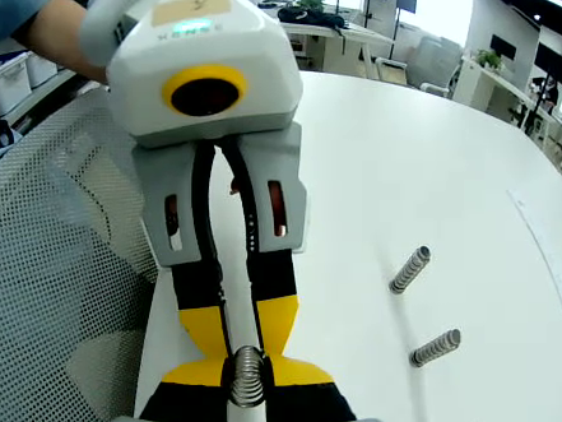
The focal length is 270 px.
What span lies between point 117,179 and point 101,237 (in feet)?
0.22

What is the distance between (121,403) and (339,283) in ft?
0.79

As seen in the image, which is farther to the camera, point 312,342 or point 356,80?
point 356,80

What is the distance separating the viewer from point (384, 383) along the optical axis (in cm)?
17.7

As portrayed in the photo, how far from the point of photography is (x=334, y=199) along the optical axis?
31.8 centimetres

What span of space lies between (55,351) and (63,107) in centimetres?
22.0

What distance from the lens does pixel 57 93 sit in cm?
110.6

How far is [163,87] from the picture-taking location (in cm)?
7.4

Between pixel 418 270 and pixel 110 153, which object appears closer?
pixel 418 270

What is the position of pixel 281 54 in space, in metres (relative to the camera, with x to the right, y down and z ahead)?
(0.001, -0.050, 0.076)

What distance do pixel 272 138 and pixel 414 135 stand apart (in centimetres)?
44.7

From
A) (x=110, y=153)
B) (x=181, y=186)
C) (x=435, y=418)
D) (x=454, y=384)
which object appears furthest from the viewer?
(x=110, y=153)

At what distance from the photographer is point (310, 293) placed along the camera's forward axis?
23.1 cm

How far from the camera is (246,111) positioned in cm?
10.2

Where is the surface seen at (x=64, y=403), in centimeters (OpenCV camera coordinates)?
(-17.4, 15.7, 12.3)

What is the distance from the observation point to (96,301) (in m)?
0.21

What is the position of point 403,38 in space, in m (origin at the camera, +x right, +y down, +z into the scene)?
(2.142, -2.912, 3.543)

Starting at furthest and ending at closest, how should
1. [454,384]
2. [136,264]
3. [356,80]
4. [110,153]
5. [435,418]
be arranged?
[356,80], [136,264], [110,153], [454,384], [435,418]

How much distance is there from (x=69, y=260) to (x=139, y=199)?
112mm

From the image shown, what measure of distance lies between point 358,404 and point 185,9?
0.831ft

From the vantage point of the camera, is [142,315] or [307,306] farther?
[142,315]

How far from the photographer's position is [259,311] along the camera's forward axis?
0.410 feet

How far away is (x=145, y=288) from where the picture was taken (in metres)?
0.27
